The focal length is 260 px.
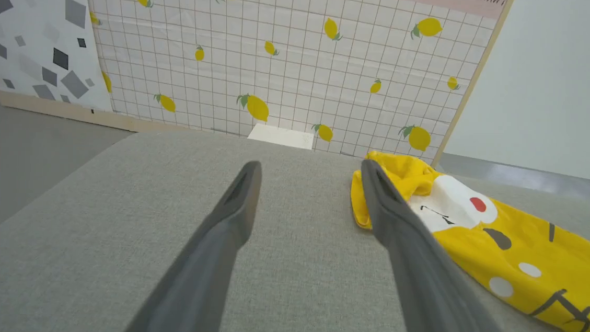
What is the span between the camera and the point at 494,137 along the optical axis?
1036mm

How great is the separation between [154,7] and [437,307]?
3.249 ft

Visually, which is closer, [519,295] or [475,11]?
[519,295]

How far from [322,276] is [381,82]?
0.722 meters

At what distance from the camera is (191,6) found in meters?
0.746

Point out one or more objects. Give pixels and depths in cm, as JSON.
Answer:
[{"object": "plain white wall", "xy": [569, 76], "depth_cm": 86.2}]

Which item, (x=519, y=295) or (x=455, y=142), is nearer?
(x=519, y=295)

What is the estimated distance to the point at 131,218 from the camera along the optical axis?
0.888 feet

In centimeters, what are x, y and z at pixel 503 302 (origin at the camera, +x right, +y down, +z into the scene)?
(19.4, 12.8, 23.2)

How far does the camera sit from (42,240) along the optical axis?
238mm

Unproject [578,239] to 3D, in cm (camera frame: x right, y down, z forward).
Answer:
(31.3, 8.3, 26.3)

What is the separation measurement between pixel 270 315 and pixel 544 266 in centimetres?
27.1

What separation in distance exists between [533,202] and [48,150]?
1.362 metres

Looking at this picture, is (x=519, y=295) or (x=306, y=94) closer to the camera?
(x=519, y=295)

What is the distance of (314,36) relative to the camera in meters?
0.752

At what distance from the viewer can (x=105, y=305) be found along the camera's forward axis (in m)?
0.200

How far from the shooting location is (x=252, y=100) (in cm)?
89.7

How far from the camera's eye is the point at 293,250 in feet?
0.842
